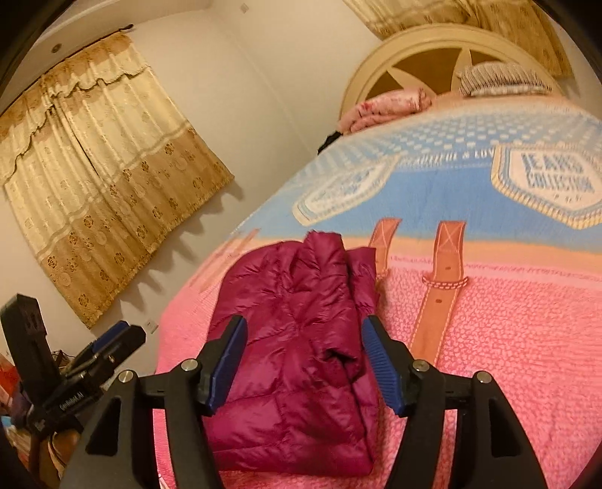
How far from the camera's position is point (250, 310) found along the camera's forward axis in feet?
0.834

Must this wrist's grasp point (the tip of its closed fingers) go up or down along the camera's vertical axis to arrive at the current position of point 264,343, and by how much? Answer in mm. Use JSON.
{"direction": "down", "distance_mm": 42}

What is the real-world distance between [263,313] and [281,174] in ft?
6.478

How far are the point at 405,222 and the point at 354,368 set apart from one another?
27.1 centimetres

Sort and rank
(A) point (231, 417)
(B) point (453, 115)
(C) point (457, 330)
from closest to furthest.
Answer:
(A) point (231, 417) < (C) point (457, 330) < (B) point (453, 115)

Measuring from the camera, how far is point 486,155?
1.184ft

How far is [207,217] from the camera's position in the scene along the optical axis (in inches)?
63.88

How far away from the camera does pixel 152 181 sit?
1279 mm

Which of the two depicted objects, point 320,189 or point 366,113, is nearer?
point 320,189

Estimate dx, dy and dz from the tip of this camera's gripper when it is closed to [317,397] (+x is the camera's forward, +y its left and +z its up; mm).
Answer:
(24, -10, -68)

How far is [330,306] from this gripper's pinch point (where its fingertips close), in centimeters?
7.7

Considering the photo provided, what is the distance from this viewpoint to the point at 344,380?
159 mm

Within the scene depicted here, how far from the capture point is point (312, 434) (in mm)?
138

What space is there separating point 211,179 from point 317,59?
4.453ft

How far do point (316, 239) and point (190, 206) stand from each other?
1521 millimetres

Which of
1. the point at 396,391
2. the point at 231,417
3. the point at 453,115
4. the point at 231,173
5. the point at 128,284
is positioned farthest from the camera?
the point at 231,173

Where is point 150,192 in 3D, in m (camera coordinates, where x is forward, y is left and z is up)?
(1.279, 1.037, 0.454)

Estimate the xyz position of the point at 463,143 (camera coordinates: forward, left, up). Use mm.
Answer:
(455, -434, 313)

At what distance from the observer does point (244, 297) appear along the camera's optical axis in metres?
0.281

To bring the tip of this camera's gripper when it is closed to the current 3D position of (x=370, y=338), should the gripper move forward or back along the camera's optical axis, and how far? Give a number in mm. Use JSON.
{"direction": "back", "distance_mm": 26}

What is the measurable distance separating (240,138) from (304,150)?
0.724 metres

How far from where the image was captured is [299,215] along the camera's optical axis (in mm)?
620

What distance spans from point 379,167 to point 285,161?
1.638m

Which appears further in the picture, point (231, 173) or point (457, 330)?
point (231, 173)

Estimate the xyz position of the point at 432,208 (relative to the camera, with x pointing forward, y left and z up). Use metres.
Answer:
(0.341, -0.219, 0.085)

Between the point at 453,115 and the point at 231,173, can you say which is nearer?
the point at 453,115

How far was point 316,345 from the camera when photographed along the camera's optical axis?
17.7 centimetres
